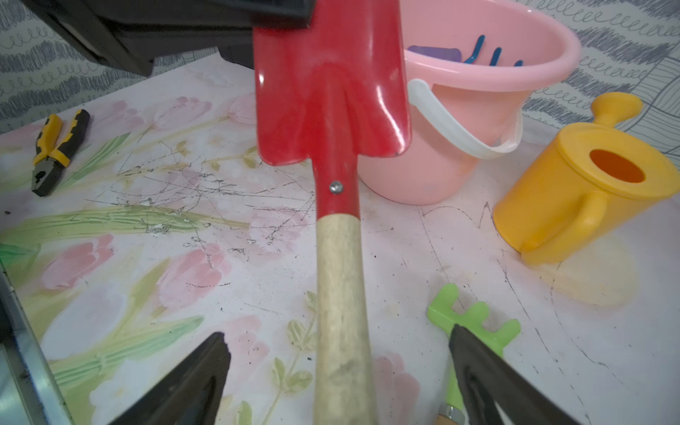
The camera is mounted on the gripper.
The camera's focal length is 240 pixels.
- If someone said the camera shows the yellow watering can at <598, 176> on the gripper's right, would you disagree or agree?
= agree
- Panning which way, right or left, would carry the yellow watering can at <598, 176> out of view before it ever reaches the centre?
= left
